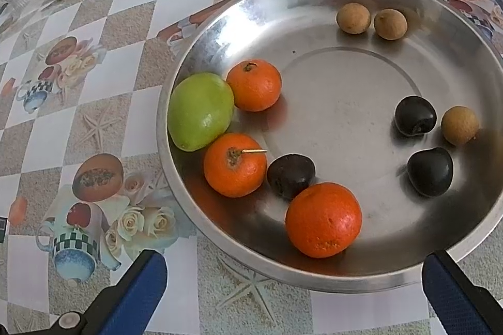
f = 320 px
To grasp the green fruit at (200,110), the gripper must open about 4.4 cm.
